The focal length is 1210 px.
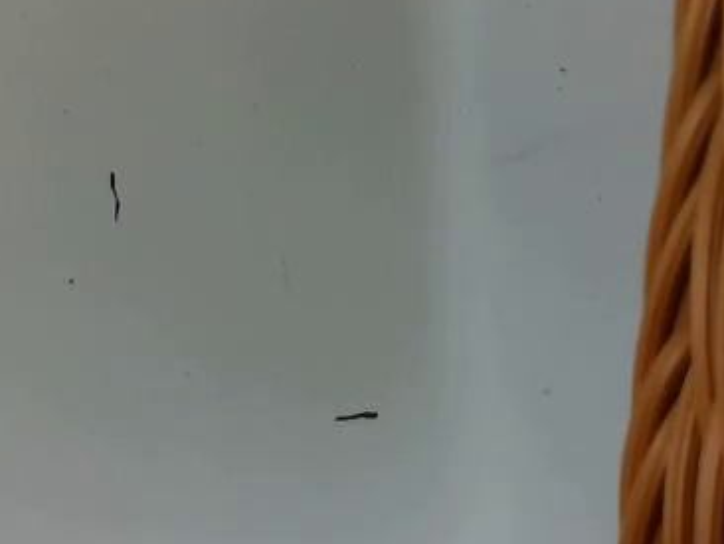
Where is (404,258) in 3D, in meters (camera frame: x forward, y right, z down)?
(0.378, 0.013, -0.004)

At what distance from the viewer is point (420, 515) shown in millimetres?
386

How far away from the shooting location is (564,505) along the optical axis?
40.7 centimetres

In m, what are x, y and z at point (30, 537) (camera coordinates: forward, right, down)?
(0.337, -0.094, 0.075)

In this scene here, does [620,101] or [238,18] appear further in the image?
[620,101]

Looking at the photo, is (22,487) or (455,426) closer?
(22,487)

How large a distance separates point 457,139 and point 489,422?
0.091 meters

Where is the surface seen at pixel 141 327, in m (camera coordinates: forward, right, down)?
(0.346, -0.064, 0.016)

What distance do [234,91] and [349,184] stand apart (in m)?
0.045

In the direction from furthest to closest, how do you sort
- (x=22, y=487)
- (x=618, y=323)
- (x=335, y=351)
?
(x=618, y=323) > (x=335, y=351) > (x=22, y=487)

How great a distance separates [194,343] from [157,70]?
7.9 centimetres

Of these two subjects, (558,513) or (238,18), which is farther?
(558,513)

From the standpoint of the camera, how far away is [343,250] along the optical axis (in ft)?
1.212

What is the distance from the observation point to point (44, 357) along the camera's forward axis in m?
0.335

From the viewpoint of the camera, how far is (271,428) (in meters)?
0.364

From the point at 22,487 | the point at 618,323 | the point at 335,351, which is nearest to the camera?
the point at 22,487

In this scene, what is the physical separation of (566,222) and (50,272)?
0.547 ft

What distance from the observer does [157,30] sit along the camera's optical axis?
343 millimetres

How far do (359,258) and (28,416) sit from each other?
0.109 m

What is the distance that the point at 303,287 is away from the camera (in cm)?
36.5

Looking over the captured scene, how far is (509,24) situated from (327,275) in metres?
0.097

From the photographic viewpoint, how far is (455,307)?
1.267 feet

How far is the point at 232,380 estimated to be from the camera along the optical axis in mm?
358
